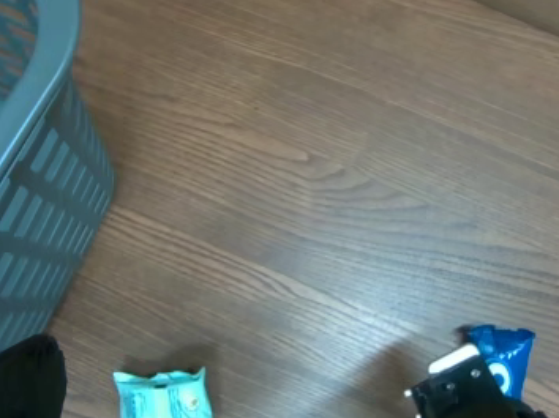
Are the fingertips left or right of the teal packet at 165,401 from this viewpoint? Right.
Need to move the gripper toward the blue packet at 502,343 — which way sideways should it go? Right.
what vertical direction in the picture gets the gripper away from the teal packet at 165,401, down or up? Up.
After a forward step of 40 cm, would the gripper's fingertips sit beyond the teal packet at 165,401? Yes.
